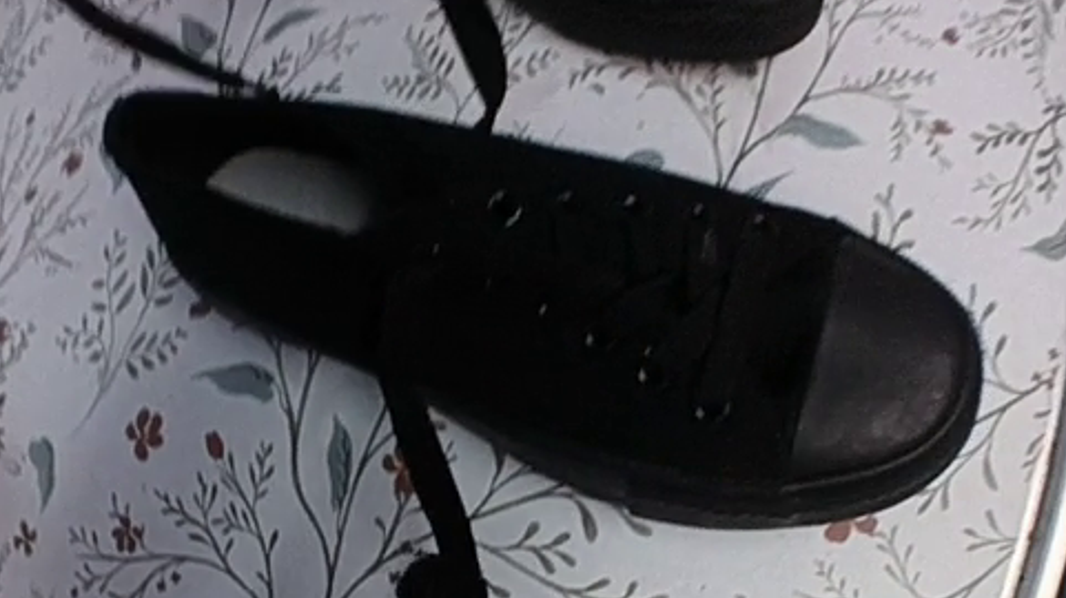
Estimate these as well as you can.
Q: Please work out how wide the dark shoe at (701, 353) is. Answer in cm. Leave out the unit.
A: 7.7
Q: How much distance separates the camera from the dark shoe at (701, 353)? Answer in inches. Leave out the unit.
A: 6.8
